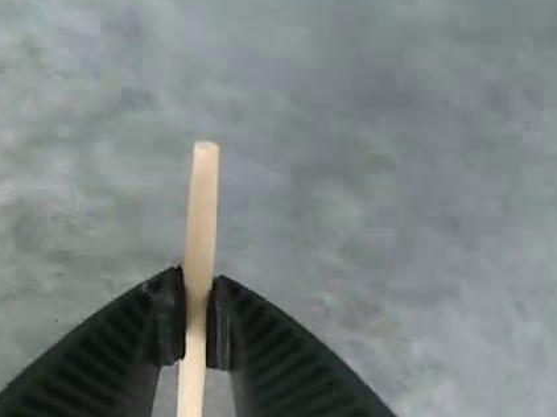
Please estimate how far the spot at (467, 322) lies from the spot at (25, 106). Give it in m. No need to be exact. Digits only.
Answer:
0.15
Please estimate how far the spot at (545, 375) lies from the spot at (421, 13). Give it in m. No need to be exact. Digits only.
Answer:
0.13
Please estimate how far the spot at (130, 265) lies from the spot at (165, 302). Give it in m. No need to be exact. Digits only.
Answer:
0.06
